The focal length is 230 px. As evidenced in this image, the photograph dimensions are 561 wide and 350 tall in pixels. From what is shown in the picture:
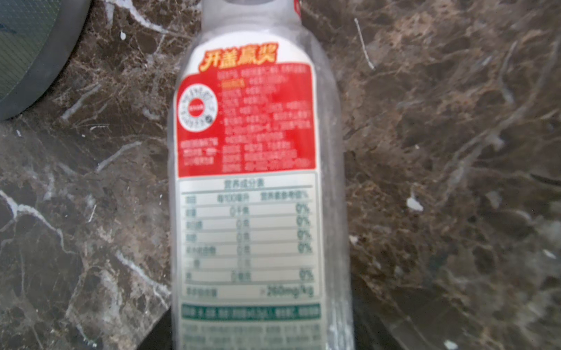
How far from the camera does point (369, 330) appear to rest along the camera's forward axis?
0.084 meters

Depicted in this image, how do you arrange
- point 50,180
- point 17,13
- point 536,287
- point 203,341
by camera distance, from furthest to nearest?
point 50,180, point 17,13, point 536,287, point 203,341

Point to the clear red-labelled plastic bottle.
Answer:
(249,174)

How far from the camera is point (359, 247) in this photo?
0.381ft

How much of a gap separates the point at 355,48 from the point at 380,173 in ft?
0.200

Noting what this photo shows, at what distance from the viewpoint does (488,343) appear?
10.4 centimetres

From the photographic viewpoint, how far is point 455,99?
10.9cm

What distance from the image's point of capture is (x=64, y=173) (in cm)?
16.3

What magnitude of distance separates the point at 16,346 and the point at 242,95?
10.06 inches

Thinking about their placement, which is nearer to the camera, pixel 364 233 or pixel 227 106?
pixel 227 106

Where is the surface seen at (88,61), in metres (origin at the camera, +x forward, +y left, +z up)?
(0.161, 0.143, 0.079)

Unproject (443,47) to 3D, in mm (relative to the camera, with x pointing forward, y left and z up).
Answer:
(111, -76, 56)

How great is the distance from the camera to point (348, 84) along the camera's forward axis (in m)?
0.120

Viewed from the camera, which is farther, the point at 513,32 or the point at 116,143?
the point at 116,143

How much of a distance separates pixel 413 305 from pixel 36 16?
0.883ft

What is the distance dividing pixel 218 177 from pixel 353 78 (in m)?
0.091

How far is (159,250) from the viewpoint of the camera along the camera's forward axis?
5.59 inches

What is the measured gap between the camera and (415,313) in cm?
11.0
